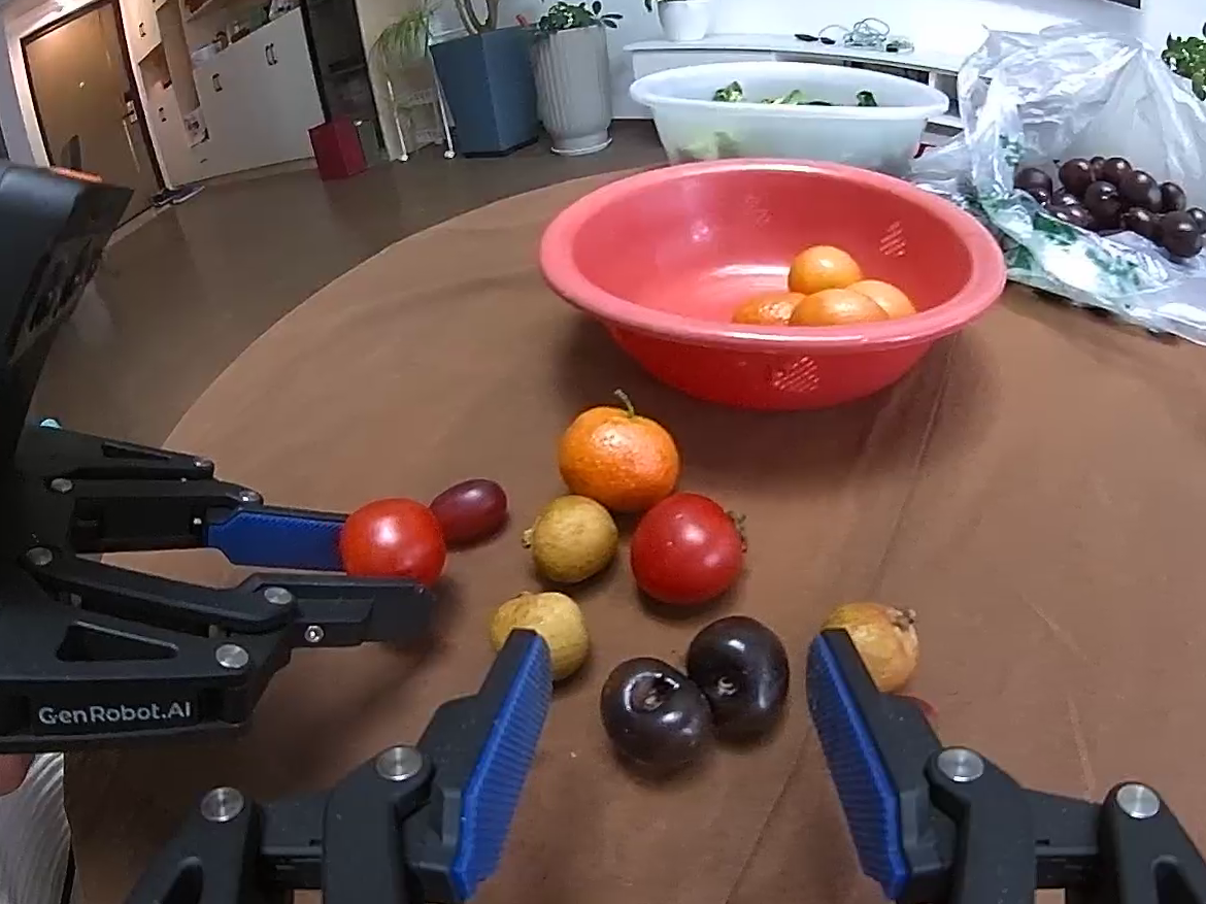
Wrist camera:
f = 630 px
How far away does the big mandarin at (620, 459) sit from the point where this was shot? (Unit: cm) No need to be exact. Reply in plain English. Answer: The camera is separated from the big mandarin at (620, 459) by 19 centimetres.
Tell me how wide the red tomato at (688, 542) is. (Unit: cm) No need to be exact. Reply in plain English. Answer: The estimated width of the red tomato at (688, 542) is 3 centimetres.
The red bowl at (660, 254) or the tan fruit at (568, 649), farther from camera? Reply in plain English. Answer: When the red bowl at (660, 254) and the tan fruit at (568, 649) are compared by camera distance, the farther is the red bowl.
